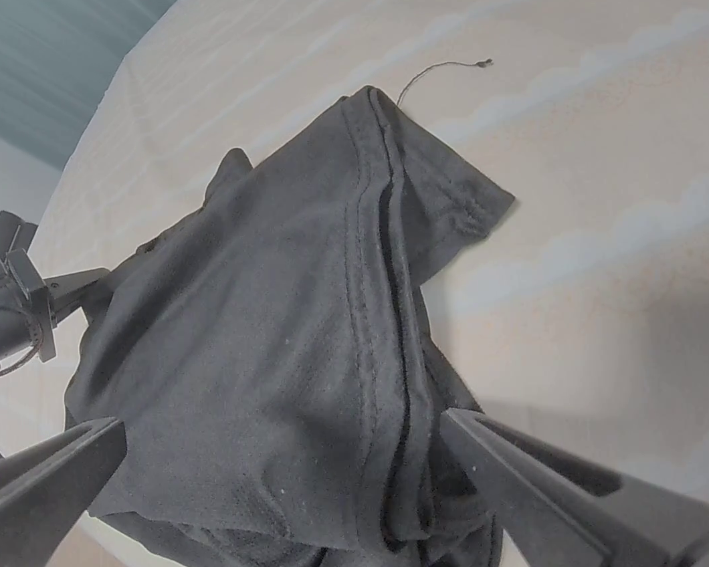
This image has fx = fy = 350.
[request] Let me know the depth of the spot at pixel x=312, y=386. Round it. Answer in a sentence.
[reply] The camera is 0.12 metres from the spot at pixel x=312, y=386.
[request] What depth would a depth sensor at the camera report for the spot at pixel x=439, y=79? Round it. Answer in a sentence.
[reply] That's 0.17 metres.
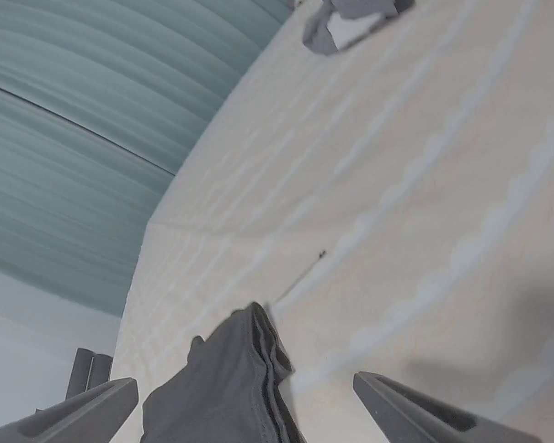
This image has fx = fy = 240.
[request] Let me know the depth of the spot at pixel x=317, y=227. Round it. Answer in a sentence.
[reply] The camera is 0.23 metres from the spot at pixel x=317, y=227.
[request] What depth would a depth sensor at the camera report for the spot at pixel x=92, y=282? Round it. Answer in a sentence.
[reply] That's 1.70 metres.
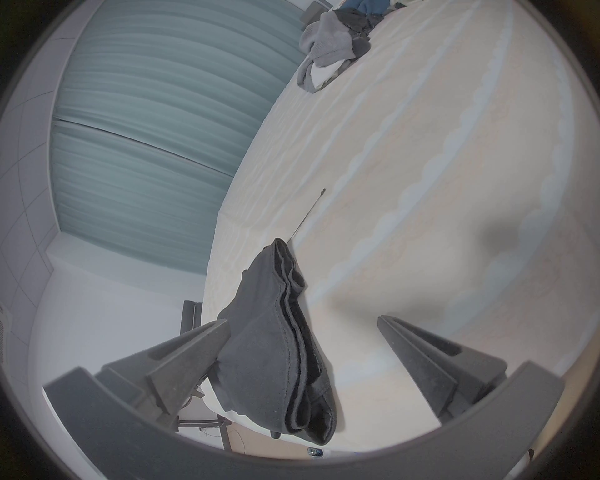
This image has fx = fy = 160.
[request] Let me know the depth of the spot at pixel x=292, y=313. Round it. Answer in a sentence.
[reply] The camera is 0.16 metres from the spot at pixel x=292, y=313.
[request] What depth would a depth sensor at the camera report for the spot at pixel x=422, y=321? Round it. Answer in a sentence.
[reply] That's 0.07 metres.
